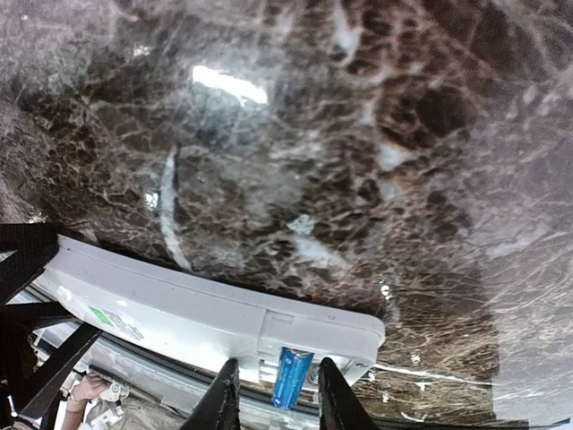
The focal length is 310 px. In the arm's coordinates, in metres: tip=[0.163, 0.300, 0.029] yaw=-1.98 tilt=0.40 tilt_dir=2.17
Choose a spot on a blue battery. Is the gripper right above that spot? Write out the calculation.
Blue battery: at (292, 376)
Spot straight below the gripper: (279, 371)
Gap right in the picture ≈ 0.005 m
Gap up in the picture ≈ 0.002 m
Picture right, in the arm's axes = (cos(yaw), sin(yaw)) = (cos(-1.98), sin(-1.98)) = (-0.398, -0.917)
Picture up, in the arm's axes = (-sin(yaw), cos(yaw)) = (0.917, -0.398)
Move = gap right × picture right + gap up × picture up = 0.005 × (-0.398, -0.917) + 0.002 × (0.917, -0.398) = (0.000, -0.005) m
Goal = tip + move = (0.163, 0.300) + (0.000, -0.005) = (0.163, 0.295) m
Length of the move = √(0.000² + (-0.005)²) = 0.005 m
Lined up (within 0.02 m)? 0.005 < 0.02, so yes
